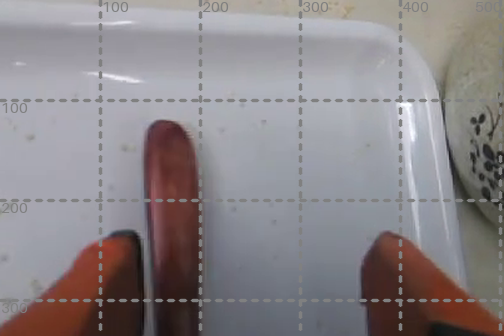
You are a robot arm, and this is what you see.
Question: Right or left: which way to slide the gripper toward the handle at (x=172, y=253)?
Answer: left

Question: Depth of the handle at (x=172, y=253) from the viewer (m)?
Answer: 0.164

